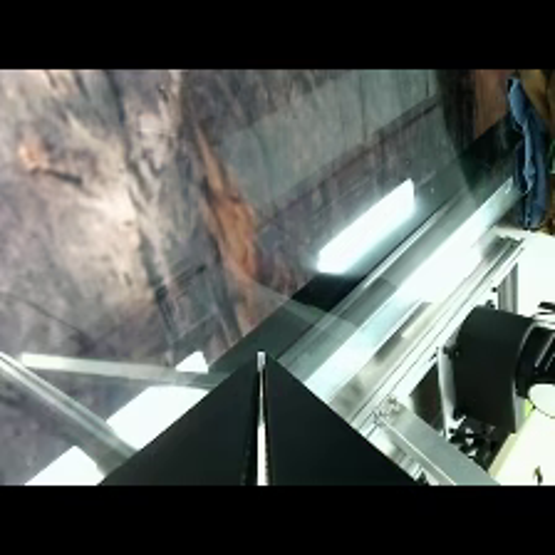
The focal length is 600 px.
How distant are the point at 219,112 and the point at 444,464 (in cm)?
35.6

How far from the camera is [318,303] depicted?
52.4cm

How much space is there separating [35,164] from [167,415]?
0.638ft

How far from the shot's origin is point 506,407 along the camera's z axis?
67.3 centimetres

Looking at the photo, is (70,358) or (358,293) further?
(358,293)

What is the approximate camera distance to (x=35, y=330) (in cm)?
32.4

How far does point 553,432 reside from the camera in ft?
3.341

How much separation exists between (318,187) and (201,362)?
174mm

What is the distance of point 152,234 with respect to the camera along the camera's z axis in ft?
1.198

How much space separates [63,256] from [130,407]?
118mm

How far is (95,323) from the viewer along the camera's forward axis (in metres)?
0.350

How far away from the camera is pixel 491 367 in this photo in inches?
26.19

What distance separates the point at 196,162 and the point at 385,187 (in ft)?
0.777

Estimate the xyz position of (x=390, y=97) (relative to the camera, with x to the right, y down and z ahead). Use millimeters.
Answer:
(118, -171, 537)

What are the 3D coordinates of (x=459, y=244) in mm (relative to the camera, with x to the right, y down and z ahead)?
(231, -50, 684)

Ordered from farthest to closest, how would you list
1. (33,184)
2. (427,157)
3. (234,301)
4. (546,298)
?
(546,298), (427,157), (234,301), (33,184)

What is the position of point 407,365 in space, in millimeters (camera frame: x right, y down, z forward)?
(159, 84, 636)

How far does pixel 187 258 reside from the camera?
1.311 ft

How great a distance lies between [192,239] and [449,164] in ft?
1.200

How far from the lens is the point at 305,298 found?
50.9cm

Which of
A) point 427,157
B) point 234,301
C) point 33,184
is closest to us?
point 33,184

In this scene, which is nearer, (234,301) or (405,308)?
(234,301)
